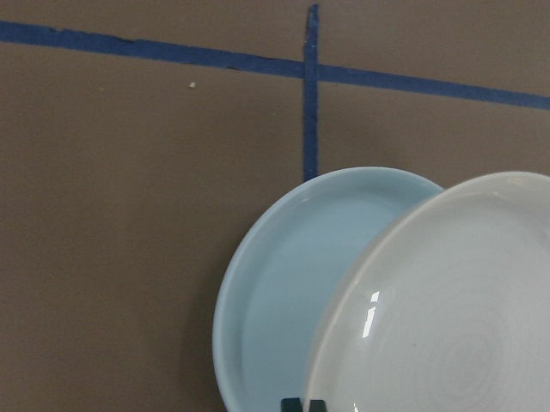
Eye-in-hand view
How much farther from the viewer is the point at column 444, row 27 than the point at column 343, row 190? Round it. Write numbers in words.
four centimetres
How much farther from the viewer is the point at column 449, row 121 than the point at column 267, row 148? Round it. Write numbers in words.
four centimetres
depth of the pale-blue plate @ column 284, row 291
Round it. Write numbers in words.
twenty-three centimetres
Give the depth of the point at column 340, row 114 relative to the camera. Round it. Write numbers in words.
twenty-four centimetres
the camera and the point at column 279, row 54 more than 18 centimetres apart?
yes
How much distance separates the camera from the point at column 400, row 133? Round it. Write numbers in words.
twenty-six centimetres
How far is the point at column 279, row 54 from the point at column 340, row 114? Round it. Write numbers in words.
five centimetres
